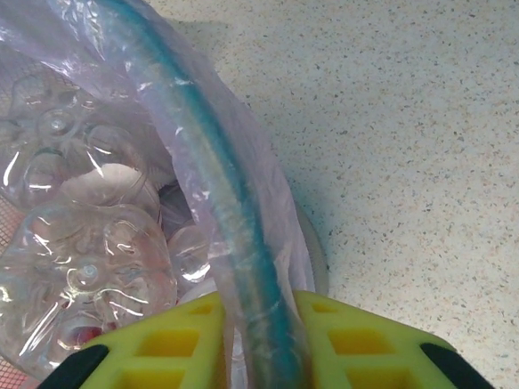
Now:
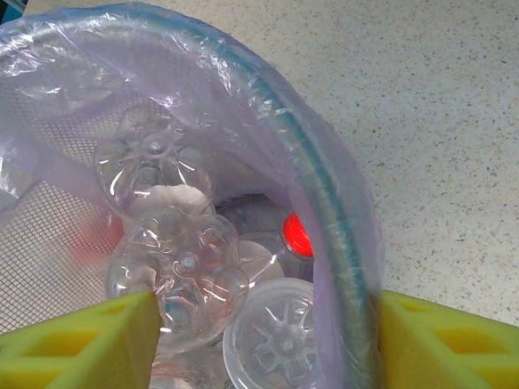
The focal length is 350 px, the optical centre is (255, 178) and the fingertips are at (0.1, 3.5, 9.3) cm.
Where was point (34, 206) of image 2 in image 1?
out of view
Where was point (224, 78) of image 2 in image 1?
[93, 32]
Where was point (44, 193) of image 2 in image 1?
out of view
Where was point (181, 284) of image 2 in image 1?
[80, 301]
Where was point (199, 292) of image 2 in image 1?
[106, 307]
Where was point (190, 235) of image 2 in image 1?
[92, 235]
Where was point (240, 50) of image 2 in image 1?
out of view
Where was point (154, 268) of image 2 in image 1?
[43, 284]
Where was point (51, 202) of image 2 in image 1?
out of view
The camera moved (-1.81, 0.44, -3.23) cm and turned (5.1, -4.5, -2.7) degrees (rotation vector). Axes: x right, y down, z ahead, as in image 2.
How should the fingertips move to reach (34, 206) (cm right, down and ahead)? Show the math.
In image 1: out of view, so can't triangulate
Estimated depth ≈ 23.1 cm
Right of the camera ≈ -14.8 cm
Down from the camera ≈ 1.8 cm
Offset = (right, down, depth) - fingertips = (-14.8, 1.8, 23.1) - (0.1, 3.5, 9.3) = (-14.9, -1.7, 13.8) cm
Between the fingers? no
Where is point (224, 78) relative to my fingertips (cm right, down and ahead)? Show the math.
In image 1: (93, 32)
Lens distortion: small
Without the rotation = (93, 32) rotated by (-5.1, 4.5, 2.7) degrees = (136, 65)
Parallax in x = 136 - 224 = -88 px
Pixels from centre = 136 - 255 = -119 px
Depth = (focal length · move right - pixels from centre · move ahead) / parallax = (350 · (-1.81) - (-119) · (-3.23)) / (-88) = (-633.5 - 384.37) / (-88) = -1017.87 / (-88) = 11.6 cm
Right of the camera = (x - centre x) · depth / focal length = (224 - 255) · 11.6 / 350 = -1.0 cm
Down from the camera = (y - centre y) · depth / focal length = (78 - 178) · 11.6 / 350 = -3.3 cm
Offset = (right, down, depth) - fingertips = (-1.0, -3.3, 11.6) - (0.1, 3.5, 9.3) = (-1.1, -6.8, 2.3) cm
Between the fingers? no
